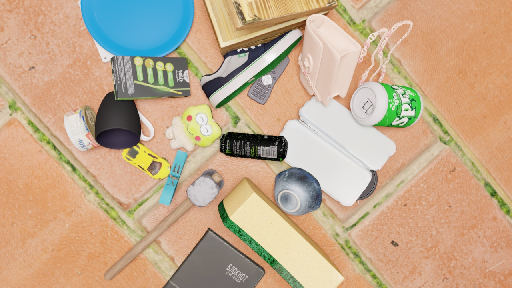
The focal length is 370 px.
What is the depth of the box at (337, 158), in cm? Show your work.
Edge pixels: (285, 123), (368, 185)
Actual size ≈ 21.4 cm
Size in the image = √((368 - 285)² + (185 - 123)²) = 104 px
Depth = focal length × actual size / size in the image = 370 × 21.4 / 104 = 76.1 cm
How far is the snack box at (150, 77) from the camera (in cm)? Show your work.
Edge pixels: (112, 78), (188, 74)
Actual size ≈ 15.2 cm
Size in the image = √((188 - 112)² + (78 - 74)²) = 76 px
Depth = focal length × actual size / size in the image = 370 × 15.2 / 76 = 74.0 cm
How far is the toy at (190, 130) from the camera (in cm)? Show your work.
Edge pixels: (170, 147), (216, 122)
Actual size ≈ 11.0 cm
Size in the image = √((216 - 170)² + (147 - 122)²) = 52 px
Depth = focal length × actual size / size in the image = 370 × 11.0 / 52 = 78.3 cm
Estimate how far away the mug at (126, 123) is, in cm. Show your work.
Edge pixels: (94, 127), (153, 127)
Actual size ≈ 11.9 cm
Size in the image = 153 - 94 = 59 px
Depth = focal length × actual size / size in the image = 370 × 11.9 / 59 = 74.6 cm
